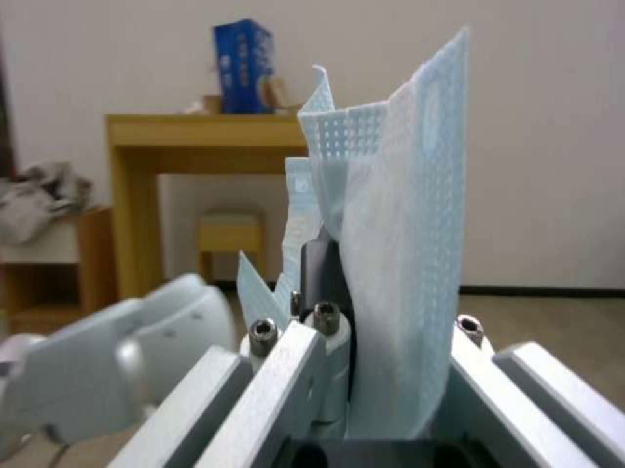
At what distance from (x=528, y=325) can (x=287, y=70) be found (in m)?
1.640

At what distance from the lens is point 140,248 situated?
1.570 meters

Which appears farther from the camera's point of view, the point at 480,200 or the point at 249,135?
the point at 480,200

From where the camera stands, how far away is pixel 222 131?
4.751 feet

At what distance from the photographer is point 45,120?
1818 mm

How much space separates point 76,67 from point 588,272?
308.7cm

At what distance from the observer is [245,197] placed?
1.943m

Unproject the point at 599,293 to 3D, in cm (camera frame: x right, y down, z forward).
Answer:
(174.6, 28.7, 192.5)

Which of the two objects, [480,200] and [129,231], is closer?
[129,231]

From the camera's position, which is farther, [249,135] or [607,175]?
[607,175]

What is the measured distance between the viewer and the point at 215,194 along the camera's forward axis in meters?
1.945

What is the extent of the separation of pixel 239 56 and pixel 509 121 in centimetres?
148.3

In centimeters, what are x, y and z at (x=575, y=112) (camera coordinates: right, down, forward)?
(145.9, -49.0, 175.9)

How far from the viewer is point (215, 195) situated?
1947mm

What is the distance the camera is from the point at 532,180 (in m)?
1.837

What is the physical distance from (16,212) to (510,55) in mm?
2421

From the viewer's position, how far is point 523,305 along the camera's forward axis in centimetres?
185.4
